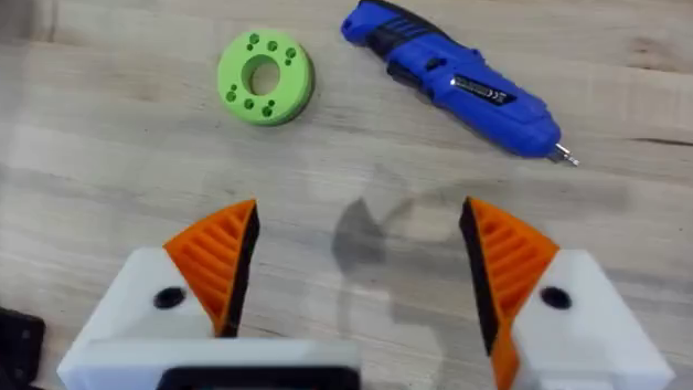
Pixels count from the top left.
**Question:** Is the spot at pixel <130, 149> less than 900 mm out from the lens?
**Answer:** yes

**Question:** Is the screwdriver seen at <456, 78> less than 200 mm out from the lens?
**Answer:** no

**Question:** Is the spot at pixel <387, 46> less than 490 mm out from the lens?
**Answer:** yes

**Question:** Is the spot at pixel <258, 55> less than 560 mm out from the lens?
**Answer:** yes

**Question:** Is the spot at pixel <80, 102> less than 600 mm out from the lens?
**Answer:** yes

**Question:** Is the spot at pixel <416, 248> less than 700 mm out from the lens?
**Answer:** yes

